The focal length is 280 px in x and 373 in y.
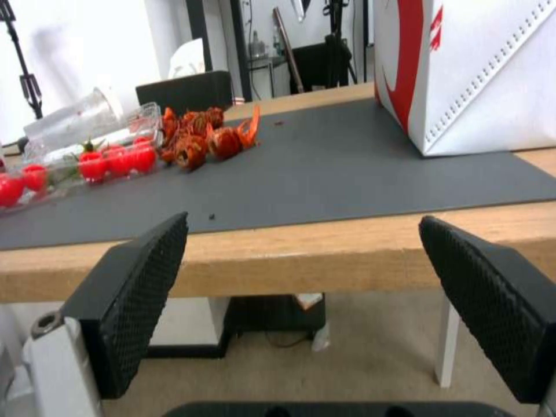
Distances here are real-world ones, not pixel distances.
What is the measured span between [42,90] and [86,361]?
1.139 m

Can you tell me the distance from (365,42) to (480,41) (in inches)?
94.39

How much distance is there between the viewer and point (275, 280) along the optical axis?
176 mm

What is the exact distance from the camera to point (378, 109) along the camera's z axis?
0.444m

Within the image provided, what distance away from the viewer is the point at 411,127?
0.882ft

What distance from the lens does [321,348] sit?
3.655 ft

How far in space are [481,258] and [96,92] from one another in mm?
657

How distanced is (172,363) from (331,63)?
1761 millimetres

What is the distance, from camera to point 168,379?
44.01 inches

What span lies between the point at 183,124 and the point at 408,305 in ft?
3.727

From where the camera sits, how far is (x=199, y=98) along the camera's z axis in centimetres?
72.8

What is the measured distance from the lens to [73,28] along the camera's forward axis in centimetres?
81.9

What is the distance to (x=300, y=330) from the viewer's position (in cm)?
113.2

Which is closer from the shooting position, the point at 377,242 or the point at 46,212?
the point at 377,242

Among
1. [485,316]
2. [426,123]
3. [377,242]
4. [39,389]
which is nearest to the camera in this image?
[39,389]

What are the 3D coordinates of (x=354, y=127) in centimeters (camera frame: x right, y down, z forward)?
(10.1, -8.3, 37.8)

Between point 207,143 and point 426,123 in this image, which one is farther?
point 207,143

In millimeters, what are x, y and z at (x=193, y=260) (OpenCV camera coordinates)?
(-57, 25, 184)

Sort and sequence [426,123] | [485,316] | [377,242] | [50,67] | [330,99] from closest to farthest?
[485,316] < [377,242] < [426,123] < [330,99] < [50,67]

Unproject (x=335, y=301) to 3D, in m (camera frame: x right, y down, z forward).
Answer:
(0.255, 0.319, 1.303)

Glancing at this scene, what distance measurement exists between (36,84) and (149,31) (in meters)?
0.317

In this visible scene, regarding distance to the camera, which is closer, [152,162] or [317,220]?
[317,220]

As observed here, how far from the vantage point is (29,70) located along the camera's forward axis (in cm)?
87.7
